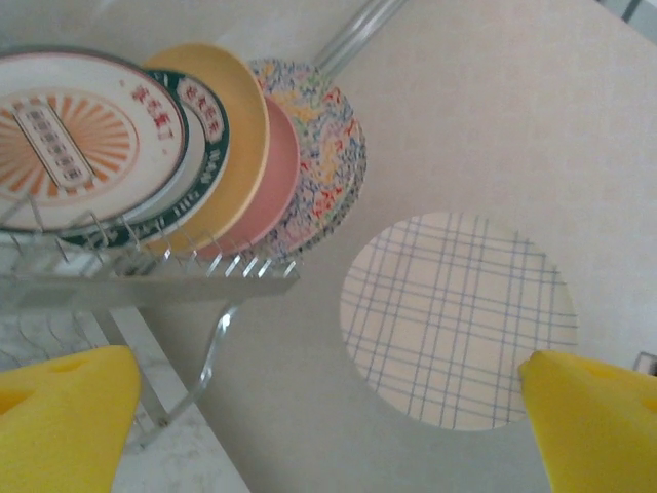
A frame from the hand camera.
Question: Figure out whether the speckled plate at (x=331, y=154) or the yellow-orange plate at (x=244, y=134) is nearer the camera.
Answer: The yellow-orange plate

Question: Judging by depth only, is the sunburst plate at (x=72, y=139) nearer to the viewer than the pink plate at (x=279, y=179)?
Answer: Yes

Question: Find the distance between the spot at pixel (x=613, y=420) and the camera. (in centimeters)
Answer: 6.6 centimeters

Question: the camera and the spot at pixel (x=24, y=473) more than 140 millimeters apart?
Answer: No

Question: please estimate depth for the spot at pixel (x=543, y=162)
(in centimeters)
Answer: 60.5 centimeters

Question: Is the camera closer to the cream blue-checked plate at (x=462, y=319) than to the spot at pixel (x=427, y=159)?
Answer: Yes

